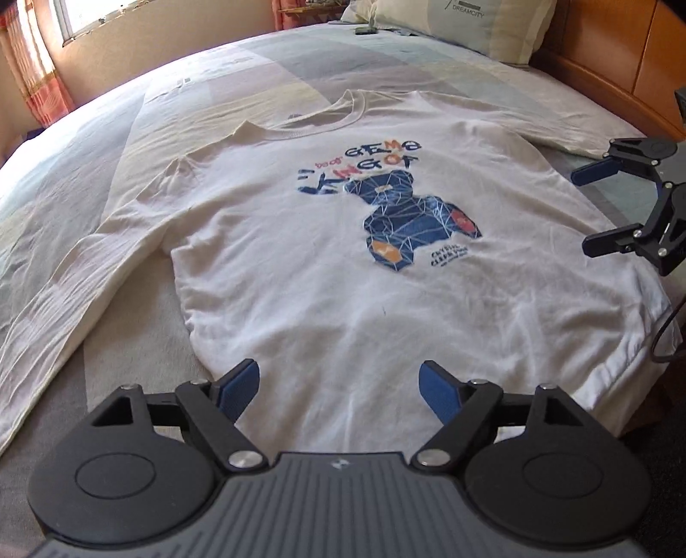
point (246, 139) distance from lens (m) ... 0.374
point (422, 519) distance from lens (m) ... 0.043
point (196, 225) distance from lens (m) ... 0.269
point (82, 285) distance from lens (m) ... 0.241
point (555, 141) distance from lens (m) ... 0.338
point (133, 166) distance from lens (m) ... 0.371
